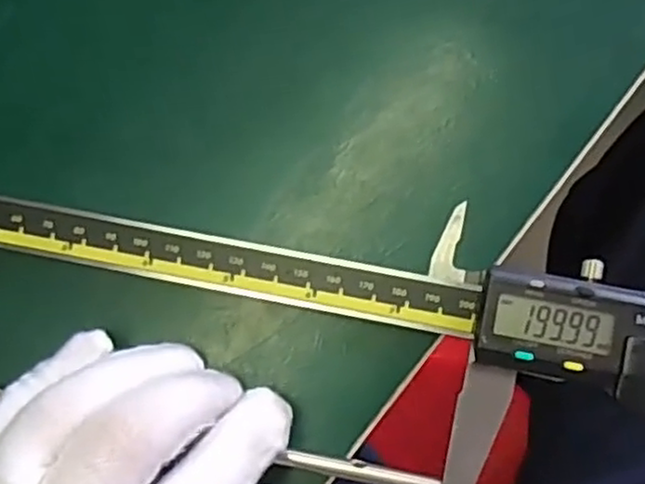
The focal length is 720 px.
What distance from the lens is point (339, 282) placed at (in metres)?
0.22

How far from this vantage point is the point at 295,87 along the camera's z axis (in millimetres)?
583

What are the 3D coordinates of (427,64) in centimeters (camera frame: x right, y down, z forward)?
(8.8, -14.5, 60.3)

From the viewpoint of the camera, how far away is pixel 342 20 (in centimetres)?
58.3

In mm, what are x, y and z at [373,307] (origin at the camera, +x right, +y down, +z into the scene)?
(16, 20, 215)

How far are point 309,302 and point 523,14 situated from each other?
1.504 ft

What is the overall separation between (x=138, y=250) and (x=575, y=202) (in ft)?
1.29

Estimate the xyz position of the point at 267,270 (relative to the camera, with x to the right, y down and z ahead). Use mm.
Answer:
(-17, 9, 220)

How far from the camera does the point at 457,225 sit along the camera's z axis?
22.0cm

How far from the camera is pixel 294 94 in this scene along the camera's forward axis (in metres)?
0.58

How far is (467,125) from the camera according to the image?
61.4 cm

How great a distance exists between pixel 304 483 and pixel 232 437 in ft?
0.13

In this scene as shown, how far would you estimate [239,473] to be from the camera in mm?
186

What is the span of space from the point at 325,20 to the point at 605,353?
43.8 cm

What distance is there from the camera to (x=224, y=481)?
0.18 metres

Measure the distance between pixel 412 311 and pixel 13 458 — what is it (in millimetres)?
114

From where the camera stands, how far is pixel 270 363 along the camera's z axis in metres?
0.25
